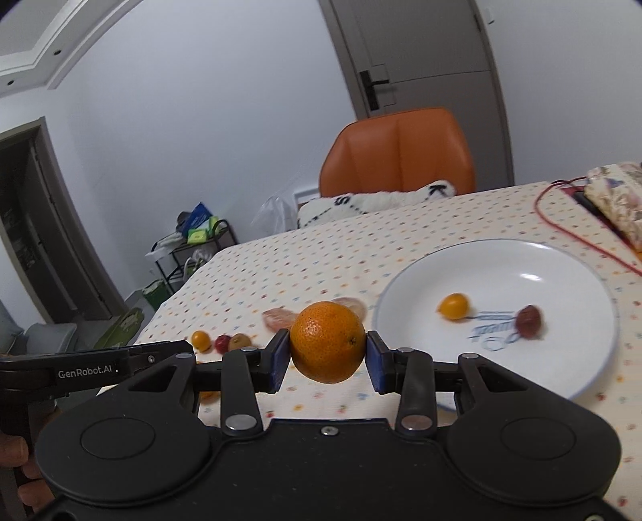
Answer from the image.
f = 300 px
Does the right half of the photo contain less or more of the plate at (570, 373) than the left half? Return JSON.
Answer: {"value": "more"}
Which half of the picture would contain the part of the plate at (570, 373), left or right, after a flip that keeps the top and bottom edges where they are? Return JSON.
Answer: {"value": "left"}
